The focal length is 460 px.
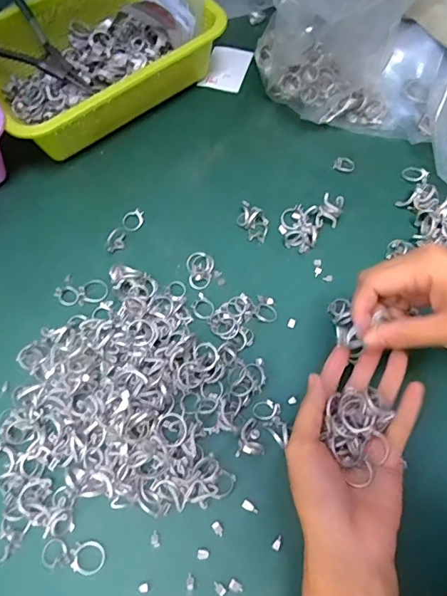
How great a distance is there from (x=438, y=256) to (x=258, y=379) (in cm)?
17.7

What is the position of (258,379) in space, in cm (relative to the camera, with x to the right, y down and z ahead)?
(3.0, 6.9, 38.5)

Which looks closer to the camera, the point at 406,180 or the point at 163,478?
the point at 163,478

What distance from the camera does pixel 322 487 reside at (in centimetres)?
27.4

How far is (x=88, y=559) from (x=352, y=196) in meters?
0.399

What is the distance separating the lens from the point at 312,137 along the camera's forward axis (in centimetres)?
50.6

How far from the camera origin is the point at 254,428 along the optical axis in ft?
1.222

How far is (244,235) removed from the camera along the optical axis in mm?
461

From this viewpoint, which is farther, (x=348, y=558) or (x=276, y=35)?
(x=276, y=35)

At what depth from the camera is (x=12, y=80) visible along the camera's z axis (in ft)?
1.773

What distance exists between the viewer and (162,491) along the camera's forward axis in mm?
352

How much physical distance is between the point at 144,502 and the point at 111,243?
24.2cm

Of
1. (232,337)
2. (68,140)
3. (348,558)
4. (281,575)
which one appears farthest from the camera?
(68,140)

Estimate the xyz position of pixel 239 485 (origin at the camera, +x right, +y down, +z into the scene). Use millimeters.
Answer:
(12, 145, 354)

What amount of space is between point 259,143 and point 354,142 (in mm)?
106

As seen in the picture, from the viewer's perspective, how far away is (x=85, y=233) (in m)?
0.478

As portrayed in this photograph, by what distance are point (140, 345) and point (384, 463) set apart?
0.693ft

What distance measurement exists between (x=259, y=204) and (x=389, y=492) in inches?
11.51

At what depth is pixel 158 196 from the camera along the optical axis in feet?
1.599

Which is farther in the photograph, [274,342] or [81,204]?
[81,204]

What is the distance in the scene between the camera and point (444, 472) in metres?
0.351

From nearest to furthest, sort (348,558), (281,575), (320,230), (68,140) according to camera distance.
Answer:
(348,558), (281,575), (320,230), (68,140)

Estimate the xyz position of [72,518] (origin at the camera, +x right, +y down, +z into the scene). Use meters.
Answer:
(-0.116, 0.170, 0.354)
